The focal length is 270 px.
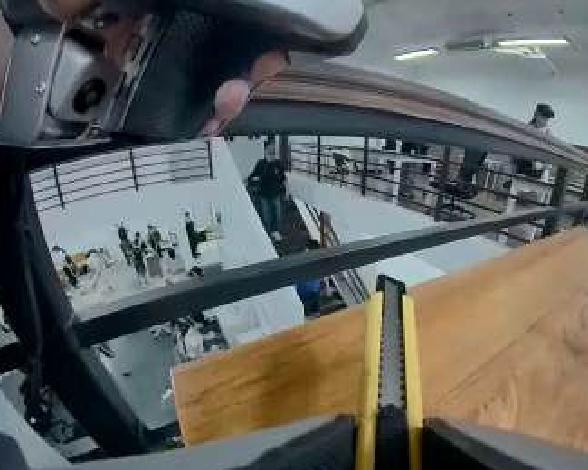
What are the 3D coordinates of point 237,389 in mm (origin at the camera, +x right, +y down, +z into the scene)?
(-47, 112, 189)

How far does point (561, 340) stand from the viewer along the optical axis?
170 mm

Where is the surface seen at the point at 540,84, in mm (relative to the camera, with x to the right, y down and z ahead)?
(4434, -3288, 3686)

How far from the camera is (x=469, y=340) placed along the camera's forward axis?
0.657 feet

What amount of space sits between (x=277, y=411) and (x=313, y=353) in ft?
0.204

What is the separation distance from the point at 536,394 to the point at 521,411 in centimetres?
2.5

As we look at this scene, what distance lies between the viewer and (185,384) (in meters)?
0.197

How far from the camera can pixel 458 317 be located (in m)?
0.234

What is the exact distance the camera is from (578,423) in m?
0.095

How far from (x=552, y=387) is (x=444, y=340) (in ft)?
0.350

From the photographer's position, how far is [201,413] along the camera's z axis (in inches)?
6.77

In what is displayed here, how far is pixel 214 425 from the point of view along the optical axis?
0.161 meters

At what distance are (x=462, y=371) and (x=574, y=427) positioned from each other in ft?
0.335

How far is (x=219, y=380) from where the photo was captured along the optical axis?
0.655 feet

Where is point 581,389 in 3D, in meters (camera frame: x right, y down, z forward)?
(0.231, 0.125, 0.118)

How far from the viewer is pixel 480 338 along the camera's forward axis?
7.82 inches
